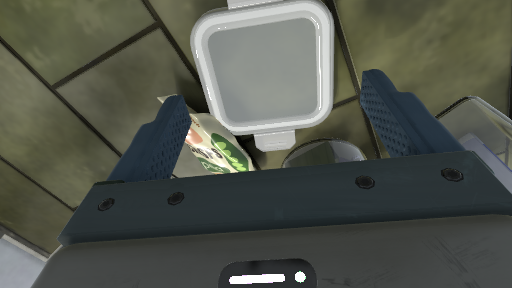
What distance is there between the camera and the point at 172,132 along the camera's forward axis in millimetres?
140

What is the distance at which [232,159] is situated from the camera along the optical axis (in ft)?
0.692

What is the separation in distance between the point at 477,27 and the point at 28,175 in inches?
15.19

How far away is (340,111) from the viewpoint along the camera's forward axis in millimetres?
212

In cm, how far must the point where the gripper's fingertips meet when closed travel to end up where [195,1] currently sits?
7.6

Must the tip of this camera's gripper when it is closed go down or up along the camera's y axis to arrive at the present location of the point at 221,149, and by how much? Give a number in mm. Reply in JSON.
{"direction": "down", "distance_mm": 31}

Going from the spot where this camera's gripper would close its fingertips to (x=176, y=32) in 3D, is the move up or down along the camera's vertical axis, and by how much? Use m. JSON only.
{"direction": "up", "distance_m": 0.046}

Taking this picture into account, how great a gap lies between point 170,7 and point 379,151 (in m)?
0.195

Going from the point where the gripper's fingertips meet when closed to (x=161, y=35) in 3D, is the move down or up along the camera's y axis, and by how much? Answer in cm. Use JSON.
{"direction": "up", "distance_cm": 4.5}

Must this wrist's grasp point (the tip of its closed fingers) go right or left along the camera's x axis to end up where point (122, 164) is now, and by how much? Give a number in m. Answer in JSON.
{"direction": "left", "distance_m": 0.064}

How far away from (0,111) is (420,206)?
294 mm

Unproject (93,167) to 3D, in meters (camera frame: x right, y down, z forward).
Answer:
(-0.152, 0.022, 0.256)

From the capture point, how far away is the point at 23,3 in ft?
0.563

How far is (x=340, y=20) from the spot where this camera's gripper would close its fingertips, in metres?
0.068

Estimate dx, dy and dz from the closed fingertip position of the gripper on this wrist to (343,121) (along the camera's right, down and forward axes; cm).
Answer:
(6.1, 0.9, 5.6)

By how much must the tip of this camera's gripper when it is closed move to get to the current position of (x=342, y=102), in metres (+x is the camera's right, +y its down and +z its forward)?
(0.057, -0.005, 0.047)

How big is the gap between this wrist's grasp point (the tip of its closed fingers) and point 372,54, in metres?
0.081

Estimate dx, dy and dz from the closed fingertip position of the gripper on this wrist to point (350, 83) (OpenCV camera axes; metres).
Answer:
(0.059, -0.017, 0.037)

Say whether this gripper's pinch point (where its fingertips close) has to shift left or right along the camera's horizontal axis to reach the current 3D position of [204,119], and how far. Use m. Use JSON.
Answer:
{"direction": "left", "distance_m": 0.045}

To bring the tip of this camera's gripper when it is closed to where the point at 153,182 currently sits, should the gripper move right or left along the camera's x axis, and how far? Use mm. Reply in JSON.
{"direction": "left", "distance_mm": 40}
